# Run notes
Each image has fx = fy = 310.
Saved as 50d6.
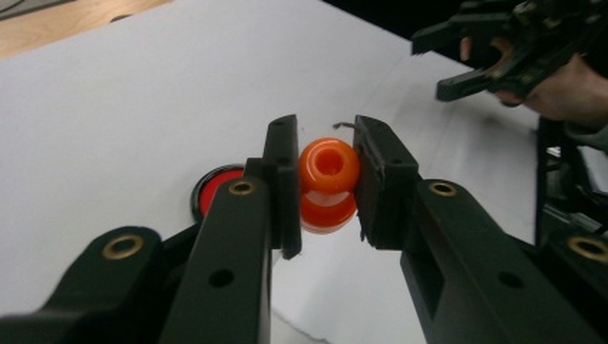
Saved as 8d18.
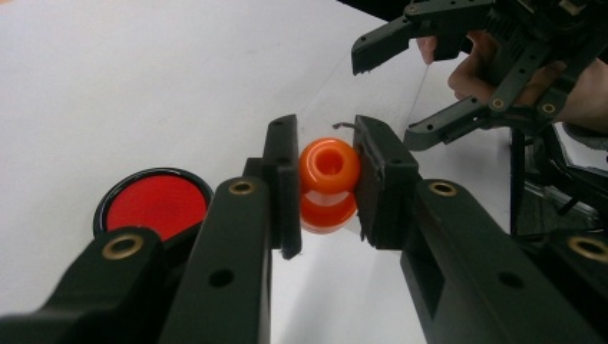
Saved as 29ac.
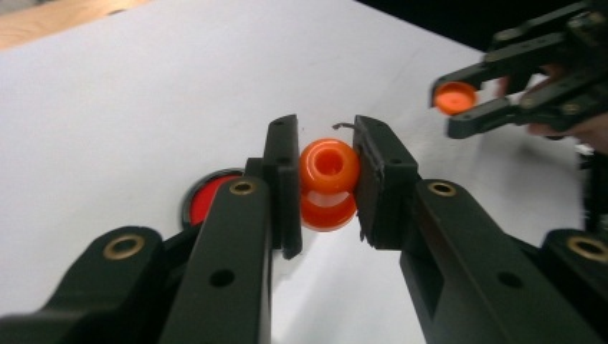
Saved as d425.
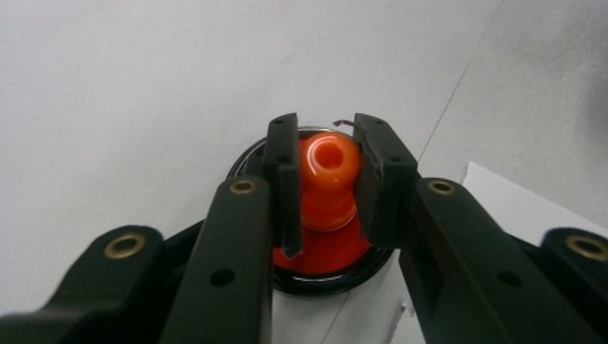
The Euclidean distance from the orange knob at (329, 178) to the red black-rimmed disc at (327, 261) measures 3 centimetres.
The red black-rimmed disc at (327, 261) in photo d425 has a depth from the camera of 11 centimetres.
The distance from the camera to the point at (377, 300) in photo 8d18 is 19 centimetres.
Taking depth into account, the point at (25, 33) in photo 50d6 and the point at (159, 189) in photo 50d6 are 28 centimetres apart.
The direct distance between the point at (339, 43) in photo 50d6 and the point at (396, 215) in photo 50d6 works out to 40 centimetres.
